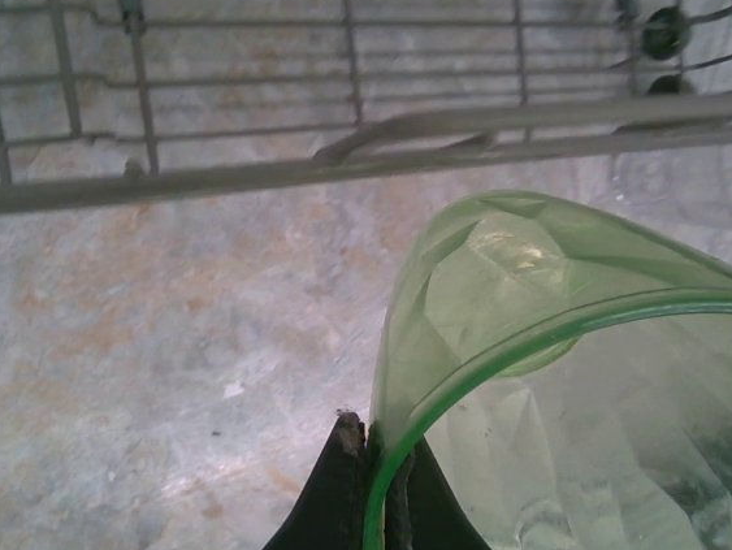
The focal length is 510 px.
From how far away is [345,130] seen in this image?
1.014ft

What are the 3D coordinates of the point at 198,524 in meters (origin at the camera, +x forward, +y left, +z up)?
(0.299, 0.098, -0.146)

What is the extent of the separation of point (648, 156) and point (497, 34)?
6.07 inches

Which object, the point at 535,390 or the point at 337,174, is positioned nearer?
the point at 535,390

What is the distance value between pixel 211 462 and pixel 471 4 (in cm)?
33.0

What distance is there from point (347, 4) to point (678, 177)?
289 mm

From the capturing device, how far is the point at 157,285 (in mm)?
282

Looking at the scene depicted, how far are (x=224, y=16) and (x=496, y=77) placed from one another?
0.584ft

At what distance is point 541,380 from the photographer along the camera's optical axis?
15.4 centimetres

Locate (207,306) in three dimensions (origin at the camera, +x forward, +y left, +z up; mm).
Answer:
(291, 90, -18)

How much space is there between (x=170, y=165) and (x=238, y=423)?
0.153m

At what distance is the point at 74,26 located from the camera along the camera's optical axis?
258 mm

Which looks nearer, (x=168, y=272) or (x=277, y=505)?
(x=168, y=272)

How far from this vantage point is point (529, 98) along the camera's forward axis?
0.350 metres

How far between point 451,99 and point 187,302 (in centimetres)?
20.8

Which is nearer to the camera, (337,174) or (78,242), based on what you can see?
(78,242)

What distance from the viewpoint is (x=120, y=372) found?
0.914 feet

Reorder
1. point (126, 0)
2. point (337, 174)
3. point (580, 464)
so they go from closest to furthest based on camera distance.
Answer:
point (580, 464) → point (126, 0) → point (337, 174)

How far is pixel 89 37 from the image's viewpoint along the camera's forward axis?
26.0cm

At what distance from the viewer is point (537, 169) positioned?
0.356m

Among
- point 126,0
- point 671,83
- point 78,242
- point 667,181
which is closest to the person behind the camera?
point 126,0

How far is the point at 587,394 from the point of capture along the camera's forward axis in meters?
0.148

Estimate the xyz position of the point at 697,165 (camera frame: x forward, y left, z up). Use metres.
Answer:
(0.405, -0.268, 0.088)
